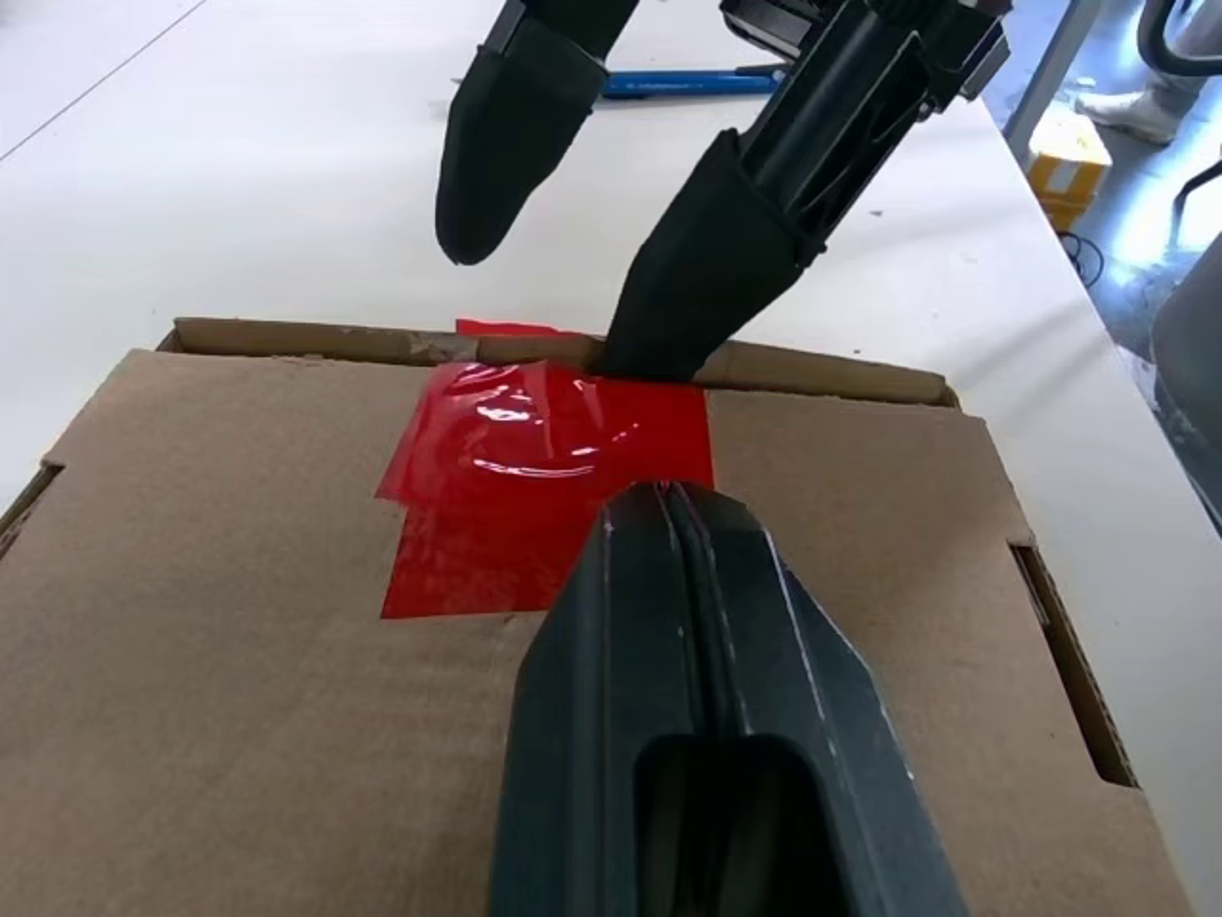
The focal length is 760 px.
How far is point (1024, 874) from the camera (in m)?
0.076
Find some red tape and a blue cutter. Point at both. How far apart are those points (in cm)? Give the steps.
Red tape: pixel (545, 486), depth ~ 10.9 cm
Blue cutter: pixel (694, 81), depth ~ 33.8 cm
Offset across the image ~ 18.3 cm
Depth offset = 33.8 - 10.9 = 22.9 cm
Straight-line distance = sqrt(offset across the image**2 + depth offset**2) = sqrt(18.3**2 + 22.9**2) = 29.3 cm
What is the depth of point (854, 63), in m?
0.103
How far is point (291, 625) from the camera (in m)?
0.092
